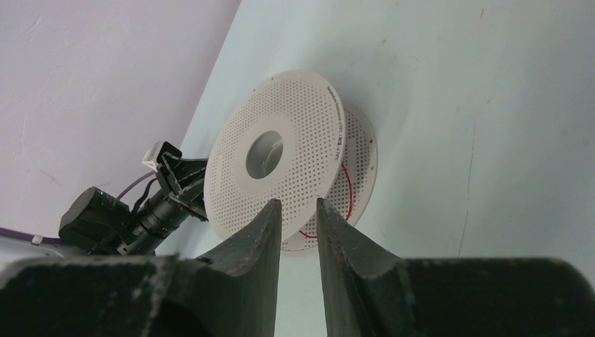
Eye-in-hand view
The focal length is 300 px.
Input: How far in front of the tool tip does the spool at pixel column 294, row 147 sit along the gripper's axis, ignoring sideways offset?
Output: The spool at pixel column 294, row 147 is 12cm ahead.
